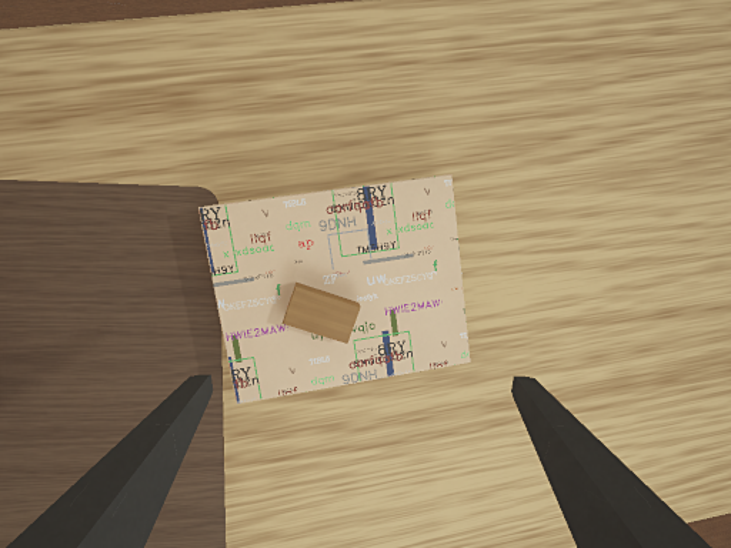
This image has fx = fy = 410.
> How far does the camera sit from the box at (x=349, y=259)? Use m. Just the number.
0.288
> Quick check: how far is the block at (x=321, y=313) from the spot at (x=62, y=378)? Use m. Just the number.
0.213
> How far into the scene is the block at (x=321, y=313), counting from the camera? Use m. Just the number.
0.275
